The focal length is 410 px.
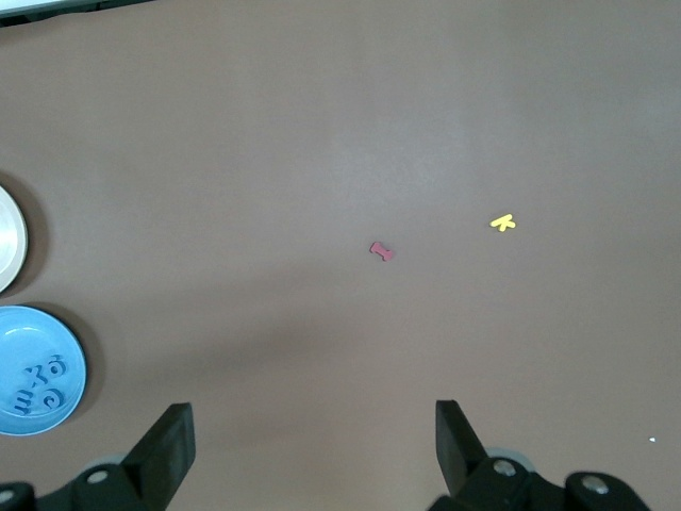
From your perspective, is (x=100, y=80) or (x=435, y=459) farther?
(x=435, y=459)

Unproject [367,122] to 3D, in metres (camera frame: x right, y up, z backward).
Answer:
(0.036, 0.197, -0.604)

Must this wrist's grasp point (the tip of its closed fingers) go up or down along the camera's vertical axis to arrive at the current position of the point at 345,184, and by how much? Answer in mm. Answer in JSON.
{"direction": "up", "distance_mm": 167}

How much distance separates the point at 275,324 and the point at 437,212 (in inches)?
11.81

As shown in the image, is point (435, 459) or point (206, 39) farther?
point (435, 459)

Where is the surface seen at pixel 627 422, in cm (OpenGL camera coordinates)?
(45.9, -26.6, -65.8)

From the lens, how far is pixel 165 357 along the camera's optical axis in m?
0.636

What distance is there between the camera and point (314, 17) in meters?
0.588

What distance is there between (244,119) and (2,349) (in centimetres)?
50.7

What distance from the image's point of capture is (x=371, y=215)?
2.029ft

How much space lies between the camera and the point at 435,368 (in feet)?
2.111

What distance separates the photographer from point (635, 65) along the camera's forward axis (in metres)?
0.600

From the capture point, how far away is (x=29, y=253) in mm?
616

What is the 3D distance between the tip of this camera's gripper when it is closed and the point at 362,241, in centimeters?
46.8

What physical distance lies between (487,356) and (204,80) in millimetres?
595

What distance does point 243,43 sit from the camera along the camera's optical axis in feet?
1.935

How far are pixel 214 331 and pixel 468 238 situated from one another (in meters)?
0.414

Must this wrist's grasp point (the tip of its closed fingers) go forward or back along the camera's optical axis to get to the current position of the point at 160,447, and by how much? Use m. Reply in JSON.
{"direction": "back", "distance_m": 0.043}

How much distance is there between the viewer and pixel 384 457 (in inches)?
25.90

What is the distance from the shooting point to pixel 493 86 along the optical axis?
601 millimetres

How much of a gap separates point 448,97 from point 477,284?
0.283m

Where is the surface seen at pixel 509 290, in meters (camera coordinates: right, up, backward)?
(0.256, -0.051, -0.632)

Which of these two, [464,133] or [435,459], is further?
[435,459]

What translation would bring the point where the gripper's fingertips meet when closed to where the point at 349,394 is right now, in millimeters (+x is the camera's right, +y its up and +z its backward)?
(21, -156, -482)

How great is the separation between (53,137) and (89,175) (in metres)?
0.073
